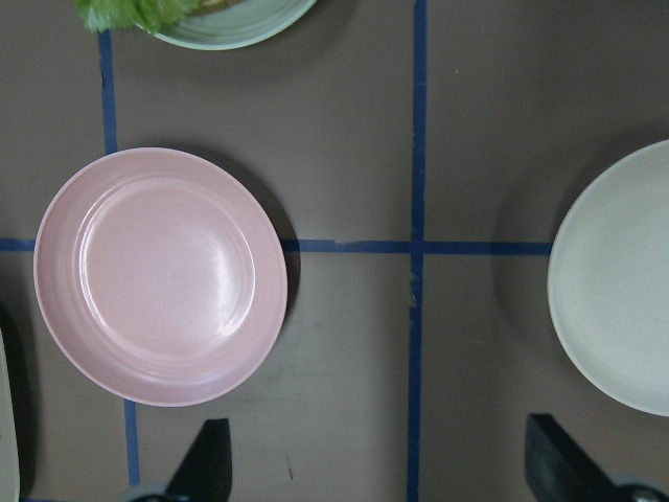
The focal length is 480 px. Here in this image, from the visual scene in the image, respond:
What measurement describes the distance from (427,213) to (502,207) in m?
0.057

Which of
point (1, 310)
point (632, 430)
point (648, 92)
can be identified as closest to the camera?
point (648, 92)

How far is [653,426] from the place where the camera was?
38.7 cm

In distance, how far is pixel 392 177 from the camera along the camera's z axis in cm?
37.3

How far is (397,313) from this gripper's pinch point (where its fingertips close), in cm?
23.1

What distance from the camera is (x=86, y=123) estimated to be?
15.16 inches

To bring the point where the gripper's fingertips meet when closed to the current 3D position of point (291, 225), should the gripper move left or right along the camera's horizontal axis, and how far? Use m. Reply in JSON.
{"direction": "left", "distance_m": 0.049}

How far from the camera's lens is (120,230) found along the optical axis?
1.283ft

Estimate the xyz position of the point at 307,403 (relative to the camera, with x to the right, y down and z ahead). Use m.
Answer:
(-0.025, 0.126, 0.406)

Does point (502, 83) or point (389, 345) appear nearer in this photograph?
point (502, 83)

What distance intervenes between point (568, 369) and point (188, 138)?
352 mm

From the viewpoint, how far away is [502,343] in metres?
0.386

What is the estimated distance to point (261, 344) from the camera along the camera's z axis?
0.384 m

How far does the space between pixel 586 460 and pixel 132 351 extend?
1.210 ft

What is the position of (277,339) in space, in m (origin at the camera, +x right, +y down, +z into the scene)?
(-0.049, 0.071, 0.401)

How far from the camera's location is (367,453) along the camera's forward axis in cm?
40.8

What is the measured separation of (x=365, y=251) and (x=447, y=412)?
14.9 centimetres

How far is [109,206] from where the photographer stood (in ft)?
1.264

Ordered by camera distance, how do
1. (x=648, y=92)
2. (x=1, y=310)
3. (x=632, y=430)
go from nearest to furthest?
(x=648, y=92)
(x=632, y=430)
(x=1, y=310)

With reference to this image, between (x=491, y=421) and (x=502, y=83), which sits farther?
(x=491, y=421)

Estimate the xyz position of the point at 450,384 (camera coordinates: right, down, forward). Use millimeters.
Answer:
(92, 107, 394)

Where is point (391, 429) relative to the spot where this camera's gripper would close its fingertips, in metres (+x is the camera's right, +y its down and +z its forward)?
(0.033, 0.089, 0.243)

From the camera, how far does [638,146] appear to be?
14.05 inches

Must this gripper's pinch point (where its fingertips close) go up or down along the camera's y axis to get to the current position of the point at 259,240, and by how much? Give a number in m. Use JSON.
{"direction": "up", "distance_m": 0.068}

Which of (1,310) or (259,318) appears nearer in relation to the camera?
(259,318)

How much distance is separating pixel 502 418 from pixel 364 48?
31.1 centimetres

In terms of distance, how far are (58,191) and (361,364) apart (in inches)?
10.69
